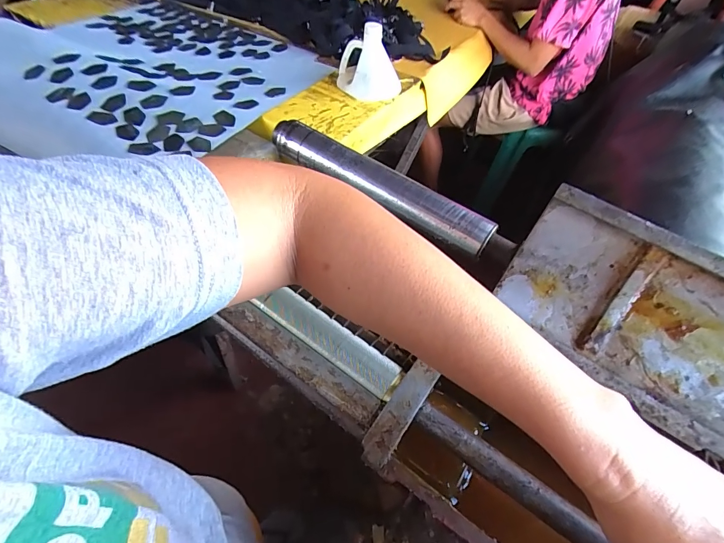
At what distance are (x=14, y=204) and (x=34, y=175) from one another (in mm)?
17

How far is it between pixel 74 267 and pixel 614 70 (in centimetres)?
214.3

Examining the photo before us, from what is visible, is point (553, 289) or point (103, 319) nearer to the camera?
point (103, 319)

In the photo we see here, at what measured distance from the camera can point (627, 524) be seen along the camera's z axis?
164mm

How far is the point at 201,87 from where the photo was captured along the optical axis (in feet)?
2.996

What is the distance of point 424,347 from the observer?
0.642 ft

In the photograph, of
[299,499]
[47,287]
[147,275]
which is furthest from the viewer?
[299,499]

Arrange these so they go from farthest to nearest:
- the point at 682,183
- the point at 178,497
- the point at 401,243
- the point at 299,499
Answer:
1. the point at 299,499
2. the point at 682,183
3. the point at 178,497
4. the point at 401,243

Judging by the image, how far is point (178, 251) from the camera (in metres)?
0.166

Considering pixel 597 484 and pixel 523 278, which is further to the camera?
pixel 523 278

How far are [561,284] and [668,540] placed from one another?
6.51 inches

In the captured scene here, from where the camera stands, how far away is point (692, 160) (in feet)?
2.759

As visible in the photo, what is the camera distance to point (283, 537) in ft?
3.325

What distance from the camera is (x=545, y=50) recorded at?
1.222 m

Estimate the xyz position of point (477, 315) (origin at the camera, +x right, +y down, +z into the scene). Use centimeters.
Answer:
(5.9, 2.3, 18.8)

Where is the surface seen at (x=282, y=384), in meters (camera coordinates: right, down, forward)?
(-0.280, 0.403, 1.316)

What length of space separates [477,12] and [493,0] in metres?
0.233

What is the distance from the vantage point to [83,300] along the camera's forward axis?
0.147 meters

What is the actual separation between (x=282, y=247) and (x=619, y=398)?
18.9 cm

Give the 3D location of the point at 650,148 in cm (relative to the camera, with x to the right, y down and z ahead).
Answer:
(82.9, -35.3, 105.9)

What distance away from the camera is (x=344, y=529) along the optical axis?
103.4cm

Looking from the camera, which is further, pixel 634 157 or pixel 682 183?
pixel 634 157
